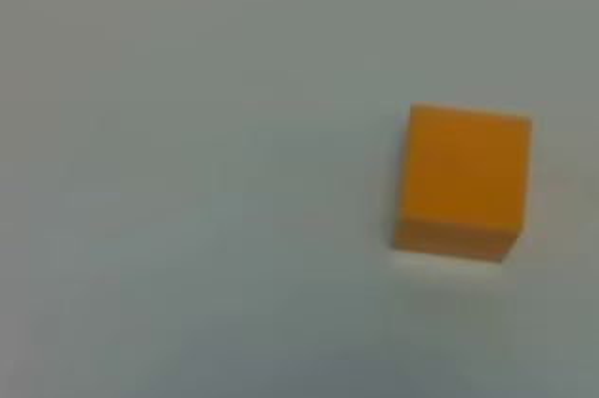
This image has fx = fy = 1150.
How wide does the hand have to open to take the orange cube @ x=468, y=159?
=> about 1.5 in
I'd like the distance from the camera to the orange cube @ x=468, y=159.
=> about 14.6 in
